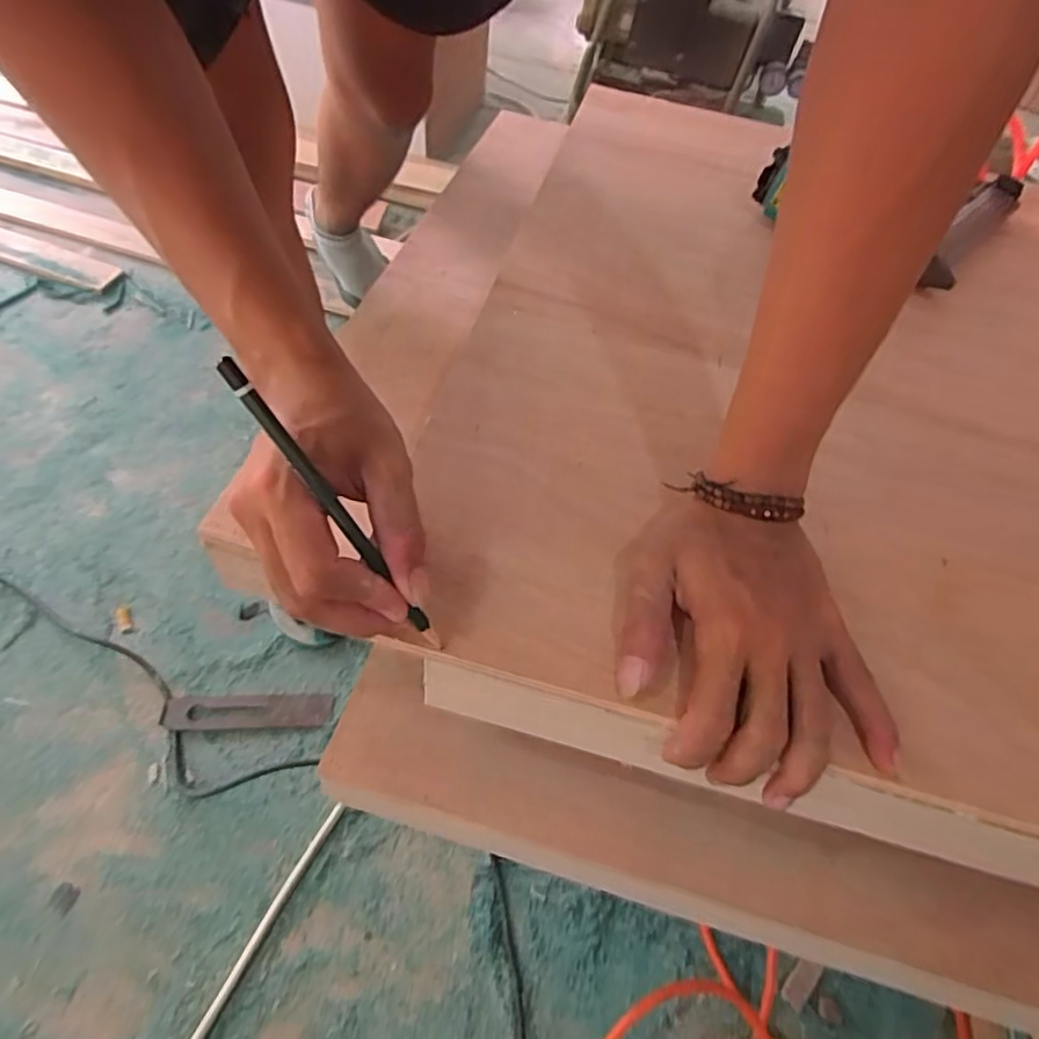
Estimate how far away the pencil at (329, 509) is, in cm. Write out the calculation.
Opposite edges: (219, 360), (431, 633)
Real size parallel to the image plane ≈ 14.8 cm
Apparent size = √((431 − 219)² + (633 − 360)²) = 346 px
Focal length ≈ 680 px
Depth = focal length × real size / apparent size = 680 × 14.8 / 346 = 29.1 cm
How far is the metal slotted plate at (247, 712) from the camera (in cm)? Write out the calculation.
Opposite edges: (161, 715), (333, 710)
Real size parallel to the image plane ≈ 19.0 cm
Apparent size = √((333 − 161)² + (715 − 710)²) = 172 px
Depth = focal length × real size / apparent size = 680 × 19.0 / 172 = 75.1 cm
